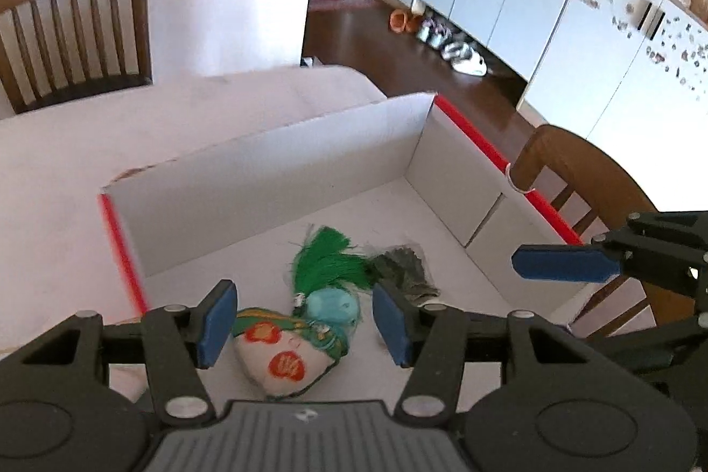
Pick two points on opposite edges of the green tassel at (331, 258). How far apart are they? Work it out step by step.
True size ≈ 5.9 cm
Endpoints: (293, 264), (361, 255)
Apparent size = √((361 − 293)² + (264 − 255)²) = 69 px
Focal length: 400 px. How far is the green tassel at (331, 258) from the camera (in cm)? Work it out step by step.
Distance = focal length × true size ÷ apparent size = 400 × 5.9 ÷ 69 = 34.2 cm
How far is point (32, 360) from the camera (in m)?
0.068
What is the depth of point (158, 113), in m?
0.439
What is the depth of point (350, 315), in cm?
28.8
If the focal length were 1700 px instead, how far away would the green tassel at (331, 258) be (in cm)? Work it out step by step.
Distance = focal length × true size ÷ apparent size = 1700 × 5.9 ÷ 69 = 145.4 cm
